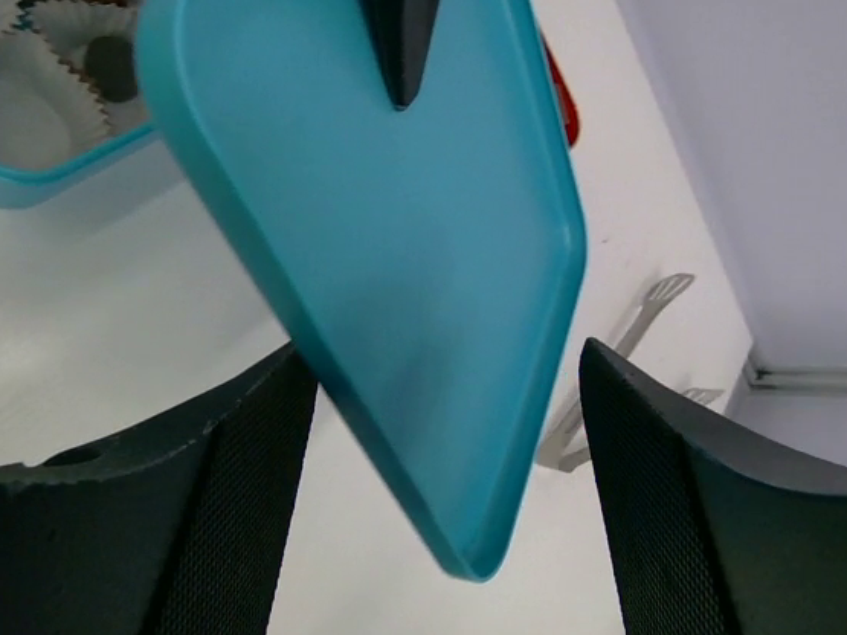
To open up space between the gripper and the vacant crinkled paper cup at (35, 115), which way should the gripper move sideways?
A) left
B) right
B) right
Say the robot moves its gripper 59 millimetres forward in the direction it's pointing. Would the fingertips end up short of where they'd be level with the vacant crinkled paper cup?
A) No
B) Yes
B) Yes
